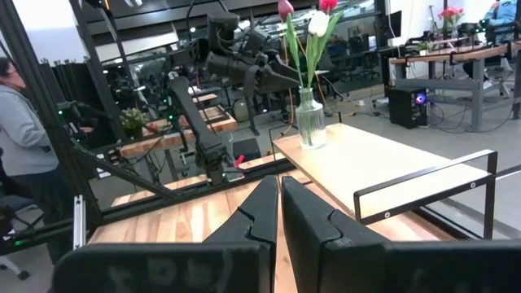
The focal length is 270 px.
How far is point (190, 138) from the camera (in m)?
1.689
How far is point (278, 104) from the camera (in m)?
4.357
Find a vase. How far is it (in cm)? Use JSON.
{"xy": [310, 109], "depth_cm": 55.4}
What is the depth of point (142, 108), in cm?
192.4
